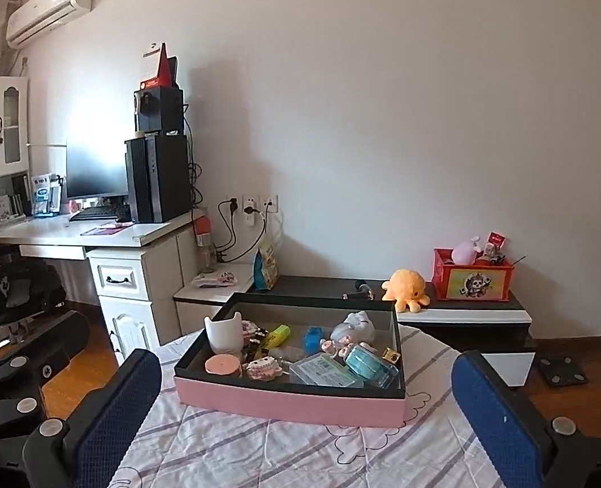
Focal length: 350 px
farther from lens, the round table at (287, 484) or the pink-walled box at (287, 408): The pink-walled box
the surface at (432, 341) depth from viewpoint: 0.53m
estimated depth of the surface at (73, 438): 0.06m
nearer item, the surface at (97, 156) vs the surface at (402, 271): The surface at (402, 271)
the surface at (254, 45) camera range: 1.44m
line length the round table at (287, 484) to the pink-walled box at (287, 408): 0.10m
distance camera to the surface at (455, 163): 1.40m
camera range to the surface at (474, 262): 1.34m
